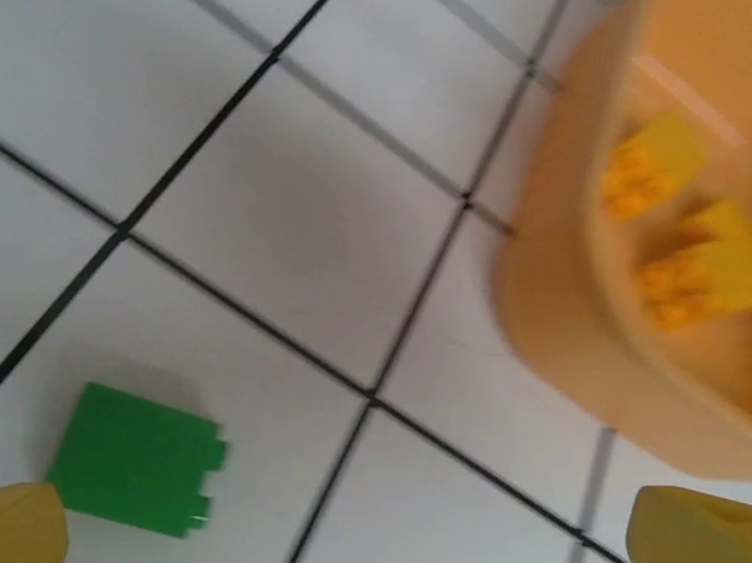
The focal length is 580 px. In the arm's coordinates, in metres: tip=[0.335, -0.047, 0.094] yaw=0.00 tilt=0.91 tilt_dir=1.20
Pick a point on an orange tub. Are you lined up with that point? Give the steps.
Orange tub: pixel (702, 40)
Going straight down, the gripper lands at: (218, 516)
Error right in the picture: about 0.233 m
Error up in the picture: about 0.241 m
Picture right, in the arm's axes = (cos(yaw), sin(yaw)) = (cos(0.00), sin(0.00)) = (1.000, 0.000)
Picture up, in the arm's axes = (-sin(yaw), cos(yaw)) = (0.000, 1.000)
Move = error right * picture right + error up * picture up = 0.233 * (1.000, 0.000) + 0.241 * (0.000, 1.000) = (0.233, 0.241) m
Target = tip + move = (0.335, -0.047) + (0.233, 0.241) = (0.568, 0.194) m
Length of the move = sqrt(0.233^2 + 0.241^2) = 0.335 m
Lined up (within 0.02 m)? 0.335 >= 0.02, so no
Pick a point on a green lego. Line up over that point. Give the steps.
Green lego: pixel (133, 459)
Going straight down, the gripper lands at: (218, 516)
Error right in the picture: about -0.027 m
Error up in the picture: about 0.014 m
Picture right, in the arm's axes = (cos(yaw), sin(yaw)) = (cos(0.00), sin(0.00)) = (1.000, 0.000)
Picture up, in the arm's axes = (-sin(yaw), cos(yaw)) = (0.000, 1.000)
Move = error right * picture right + error up * picture up = -0.027 * (1.000, 0.000) + 0.014 * (0.000, 1.000) = (-0.027, 0.014) m
Target = tip + move = (0.335, -0.047) + (-0.027, 0.014) = (0.308, -0.033) m
Length of the move = sqrt((-0.027)^2 + 0.014^2) = 0.030 m
Lined up before the move (within 0.02 m)? 0.030 >= 0.02, so no
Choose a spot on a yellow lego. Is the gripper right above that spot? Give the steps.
Yellow lego: pixel (651, 167)
Going straight down, the gripper lands at: (218, 516)
Error right in the picture: about 0.172 m
Error up in the picture: about 0.146 m
Picture right, in the arm's axes = (cos(yaw), sin(yaw)) = (cos(0.00), sin(0.00)) = (1.000, 0.000)
Picture up, in the arm's axes = (-sin(yaw), cos(yaw)) = (0.000, 1.000)
Move = error right * picture right + error up * picture up = 0.172 * (1.000, 0.000) + 0.146 * (0.000, 1.000) = (0.172, 0.146) m
Target = tip + move = (0.335, -0.047) + (0.172, 0.146) = (0.507, 0.099) m
Length of the move = sqrt(0.172^2 + 0.146^2) = 0.226 m
Lined up (within 0.02 m)? 0.226 >= 0.02, so no
